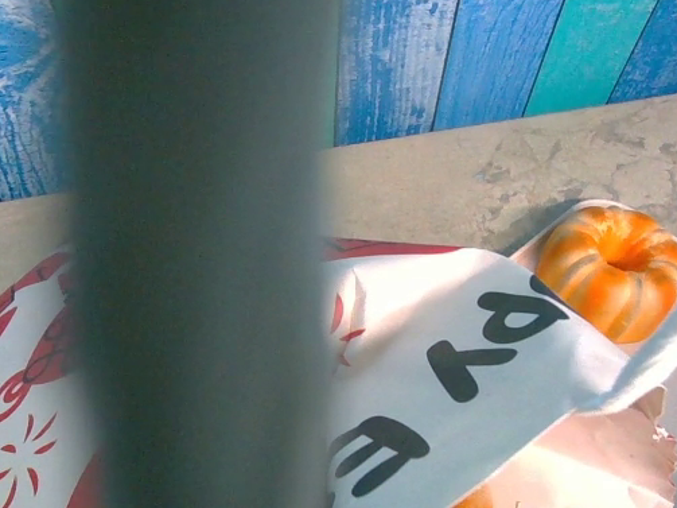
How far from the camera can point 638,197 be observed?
1.440ft

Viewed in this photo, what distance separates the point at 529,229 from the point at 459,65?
0.15m

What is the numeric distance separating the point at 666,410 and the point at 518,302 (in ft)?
0.99

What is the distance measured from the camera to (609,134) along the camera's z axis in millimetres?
488

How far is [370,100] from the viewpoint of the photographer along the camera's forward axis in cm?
45.7

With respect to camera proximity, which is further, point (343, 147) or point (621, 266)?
point (343, 147)

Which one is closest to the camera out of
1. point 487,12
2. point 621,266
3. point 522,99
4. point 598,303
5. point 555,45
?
point 598,303

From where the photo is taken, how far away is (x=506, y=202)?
0.43 m

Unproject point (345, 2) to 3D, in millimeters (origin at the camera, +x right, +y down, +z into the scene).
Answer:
(5, -182, 387)

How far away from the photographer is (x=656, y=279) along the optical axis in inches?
12.76

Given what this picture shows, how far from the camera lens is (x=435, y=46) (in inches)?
17.18

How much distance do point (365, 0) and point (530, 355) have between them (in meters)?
0.37

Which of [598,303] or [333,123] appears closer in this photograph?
[598,303]

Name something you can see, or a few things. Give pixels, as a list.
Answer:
- ring-shaped orange pastry [613,263]

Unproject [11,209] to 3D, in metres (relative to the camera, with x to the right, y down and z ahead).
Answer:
(-0.254, -0.034, 0.400)

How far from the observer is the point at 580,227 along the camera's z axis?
0.35 metres

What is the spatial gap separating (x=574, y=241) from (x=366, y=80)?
0.21m

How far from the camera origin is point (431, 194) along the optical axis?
0.43 meters
